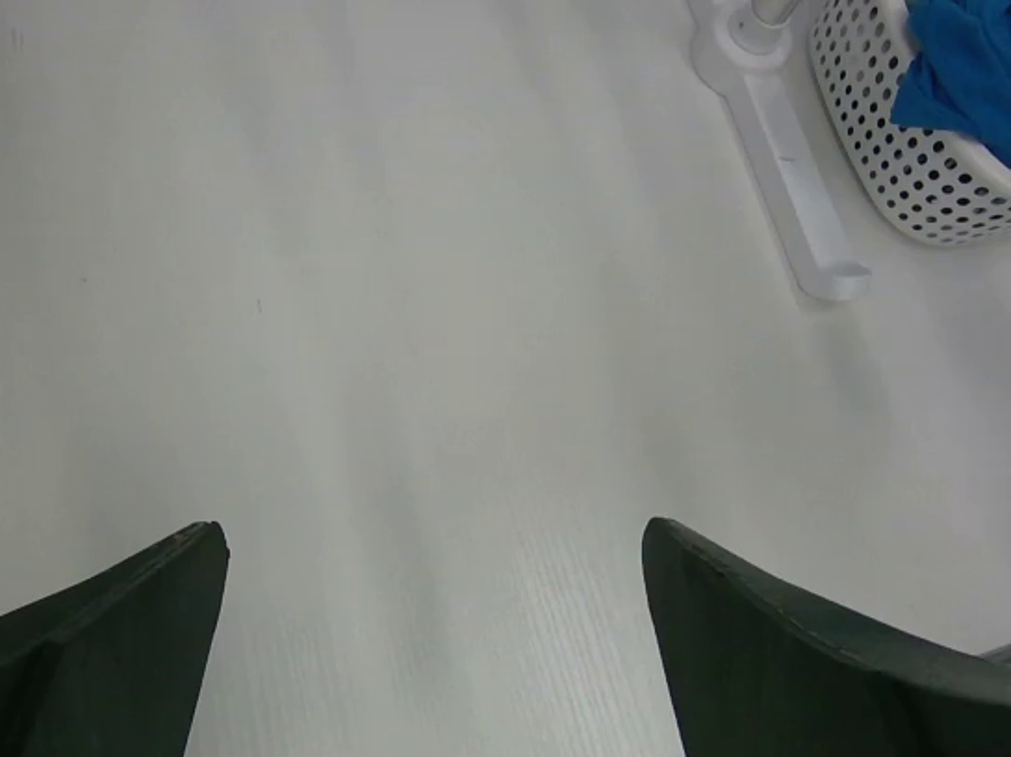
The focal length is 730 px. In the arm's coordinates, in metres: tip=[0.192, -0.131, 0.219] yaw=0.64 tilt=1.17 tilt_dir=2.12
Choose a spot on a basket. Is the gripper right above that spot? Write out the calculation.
Basket: pixel (939, 186)
Where the gripper would land: (340, 610)
Error right in the image ~ 0.338 m
Error up in the image ~ 0.247 m
Image right, in the arm's axes = (cos(yaw), sin(yaw)) = (cos(0.64), sin(0.64)) = (0.802, 0.597)
Image up, in the arm's axes = (-sin(yaw), cos(yaw)) = (-0.597, 0.802)
Move = error right * image right + error up * image up = 0.338 * (0.802, 0.597) + 0.247 * (-0.597, 0.802) = (0.124, 0.400) m
New position = tip + move = (0.192, -0.131) + (0.124, 0.400) = (0.316, 0.269) m
Distance to move = sqrt(0.124**2 + 0.400**2) = 0.419 m
Lined up (within 0.02 m)? 0.419 >= 0.02, so no
